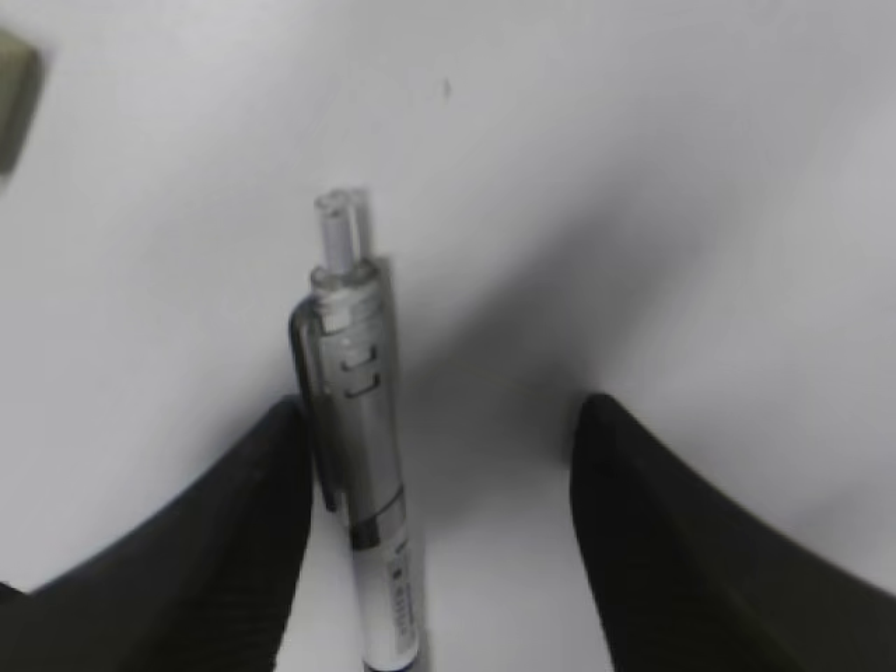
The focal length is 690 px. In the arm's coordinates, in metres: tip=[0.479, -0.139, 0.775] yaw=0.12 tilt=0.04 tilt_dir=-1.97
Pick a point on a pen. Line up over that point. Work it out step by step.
Pen: at (359, 464)
Where the gripper would land: (444, 445)
Gap right in the picture ≈ -0.014 m
Gap up in the picture ≈ 0.004 m
Picture right, in the arm's axes = (cos(yaw), sin(yaw)) = (cos(0.12), sin(0.12)) = (0.993, 0.120)
Picture up, in the arm's axes = (-sin(yaw), cos(yaw)) = (-0.120, 0.993)
Move = gap right * picture right + gap up * picture up = -0.014 * (0.993, 0.120) + 0.004 * (-0.120, 0.993) = (-0.014, 0.002) m
Target = tip + move = (0.479, -0.139) + (-0.014, 0.002) = (0.465, -0.137) m
Length of the move = sqrt((-0.014)^2 + 0.002^2) = 0.014 m
Lined up already (within 0.02 m)? 0.014 < 0.02, so yes
